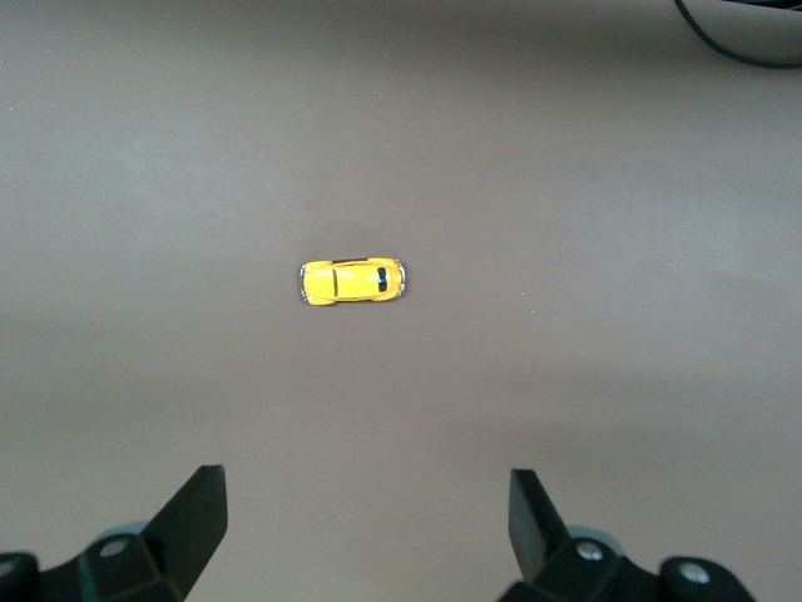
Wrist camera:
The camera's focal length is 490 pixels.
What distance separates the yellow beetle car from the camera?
50.7 centimetres

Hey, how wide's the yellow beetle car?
4.4 centimetres

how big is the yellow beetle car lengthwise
11.2 centimetres

